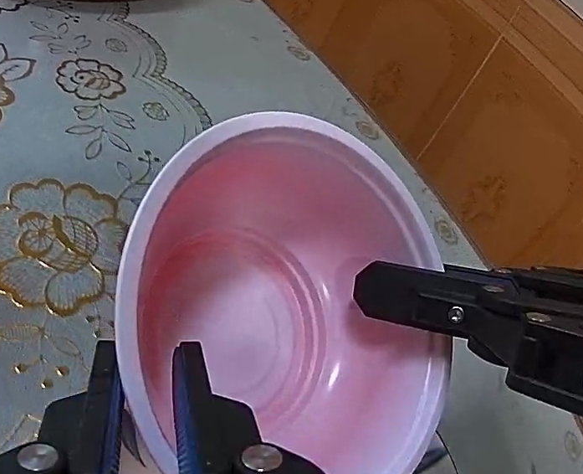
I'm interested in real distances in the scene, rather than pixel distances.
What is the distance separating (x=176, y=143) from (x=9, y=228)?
0.461 feet

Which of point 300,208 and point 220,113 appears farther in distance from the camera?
point 220,113

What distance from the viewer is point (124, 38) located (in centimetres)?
41.2

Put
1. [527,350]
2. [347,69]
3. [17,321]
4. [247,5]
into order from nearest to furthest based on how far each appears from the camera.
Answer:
[527,350] → [17,321] → [247,5] → [347,69]

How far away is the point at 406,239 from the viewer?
0.526 feet

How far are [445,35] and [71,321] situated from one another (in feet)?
3.607

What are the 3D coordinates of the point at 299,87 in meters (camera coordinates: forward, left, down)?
(0.483, -0.011, -0.142)

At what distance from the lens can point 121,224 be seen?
11.18 inches

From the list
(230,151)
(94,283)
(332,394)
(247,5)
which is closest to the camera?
(230,151)

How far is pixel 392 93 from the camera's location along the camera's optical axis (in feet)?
4.034

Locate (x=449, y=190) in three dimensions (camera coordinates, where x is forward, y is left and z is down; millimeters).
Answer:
(1161, -375, -103)

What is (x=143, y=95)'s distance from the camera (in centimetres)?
37.1

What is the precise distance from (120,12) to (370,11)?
3.075 feet

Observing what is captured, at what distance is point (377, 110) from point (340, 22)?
10.43 inches

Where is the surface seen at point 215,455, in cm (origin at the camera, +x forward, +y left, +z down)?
(8.3, 1.1, 3.8)

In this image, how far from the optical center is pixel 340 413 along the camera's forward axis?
6.17 inches

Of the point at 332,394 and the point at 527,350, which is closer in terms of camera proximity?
the point at 527,350

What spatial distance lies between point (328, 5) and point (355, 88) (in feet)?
0.818

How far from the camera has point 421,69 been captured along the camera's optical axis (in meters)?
1.158

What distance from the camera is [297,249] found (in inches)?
6.74

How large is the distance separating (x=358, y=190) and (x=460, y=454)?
223 millimetres

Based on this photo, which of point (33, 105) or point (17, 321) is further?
point (33, 105)

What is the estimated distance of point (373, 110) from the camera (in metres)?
1.282
